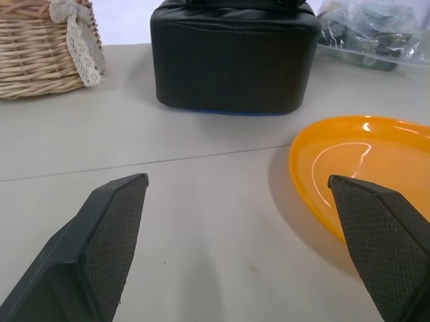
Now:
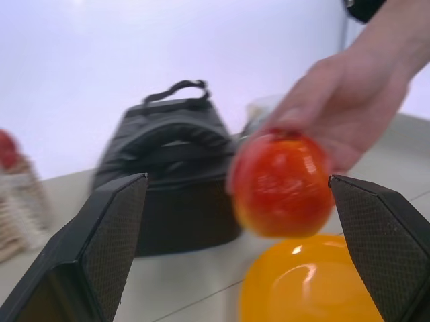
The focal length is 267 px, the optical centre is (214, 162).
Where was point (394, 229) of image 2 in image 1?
on the gripper
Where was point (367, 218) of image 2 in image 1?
on the gripper
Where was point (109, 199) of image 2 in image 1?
on the gripper
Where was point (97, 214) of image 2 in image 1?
on the gripper
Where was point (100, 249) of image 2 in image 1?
on the gripper
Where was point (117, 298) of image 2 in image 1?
on the gripper
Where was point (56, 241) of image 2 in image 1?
on the gripper
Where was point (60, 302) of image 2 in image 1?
on the gripper
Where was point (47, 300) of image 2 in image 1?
on the gripper
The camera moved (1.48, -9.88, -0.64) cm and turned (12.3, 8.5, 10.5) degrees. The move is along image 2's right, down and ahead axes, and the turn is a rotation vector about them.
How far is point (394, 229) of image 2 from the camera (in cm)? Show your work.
In image 1: it moves with the camera, so can't triangulate
Depth ≈ 6.7 cm
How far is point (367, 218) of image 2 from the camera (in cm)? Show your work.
In image 1: it moves with the camera, so can't triangulate
Depth ≈ 7.9 cm
